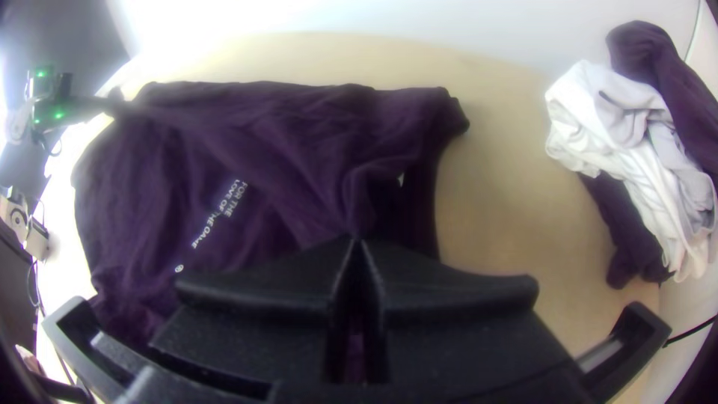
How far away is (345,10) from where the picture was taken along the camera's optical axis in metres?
0.482

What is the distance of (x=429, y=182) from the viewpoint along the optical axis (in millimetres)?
215

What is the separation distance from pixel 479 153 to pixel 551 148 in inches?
3.74

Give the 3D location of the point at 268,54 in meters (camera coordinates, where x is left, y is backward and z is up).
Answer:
(0.166, -0.411, 0.211)

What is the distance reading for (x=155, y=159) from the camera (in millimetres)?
263

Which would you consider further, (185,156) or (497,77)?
(497,77)

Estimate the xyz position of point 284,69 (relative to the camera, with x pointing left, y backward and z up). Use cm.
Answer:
(11.7, -36.8, 15.9)

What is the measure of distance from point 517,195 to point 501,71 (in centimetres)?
23.7

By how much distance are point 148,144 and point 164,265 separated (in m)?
0.221

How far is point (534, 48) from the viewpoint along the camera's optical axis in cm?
38.6

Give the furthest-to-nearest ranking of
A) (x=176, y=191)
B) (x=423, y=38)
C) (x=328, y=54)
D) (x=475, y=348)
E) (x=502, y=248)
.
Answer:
1. (x=423, y=38)
2. (x=328, y=54)
3. (x=176, y=191)
4. (x=502, y=248)
5. (x=475, y=348)

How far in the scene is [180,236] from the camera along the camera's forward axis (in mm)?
183

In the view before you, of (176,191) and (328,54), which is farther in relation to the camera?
(328,54)

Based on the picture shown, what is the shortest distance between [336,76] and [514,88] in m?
0.262

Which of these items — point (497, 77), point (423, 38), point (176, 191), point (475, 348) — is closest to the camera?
point (475, 348)

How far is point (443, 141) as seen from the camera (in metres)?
0.235

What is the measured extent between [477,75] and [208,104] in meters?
0.369

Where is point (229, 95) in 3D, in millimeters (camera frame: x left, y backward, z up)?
(156, -269, 91)

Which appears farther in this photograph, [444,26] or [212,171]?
[444,26]

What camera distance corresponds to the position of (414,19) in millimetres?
448

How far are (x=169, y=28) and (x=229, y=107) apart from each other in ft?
2.979

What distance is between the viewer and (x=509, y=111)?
28.2 centimetres

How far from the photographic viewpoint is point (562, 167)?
0.225 m
